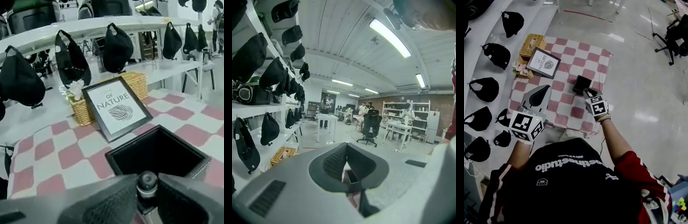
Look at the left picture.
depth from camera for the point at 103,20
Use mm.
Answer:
591mm from the camera.
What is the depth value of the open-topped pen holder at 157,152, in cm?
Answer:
About 17.9cm.
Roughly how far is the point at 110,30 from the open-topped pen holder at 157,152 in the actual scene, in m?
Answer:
It's about 0.619m.
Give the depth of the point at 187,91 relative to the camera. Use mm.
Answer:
Depth: 1867mm.
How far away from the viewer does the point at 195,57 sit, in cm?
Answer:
112.3cm, roughly.
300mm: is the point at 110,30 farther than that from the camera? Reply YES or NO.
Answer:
YES.
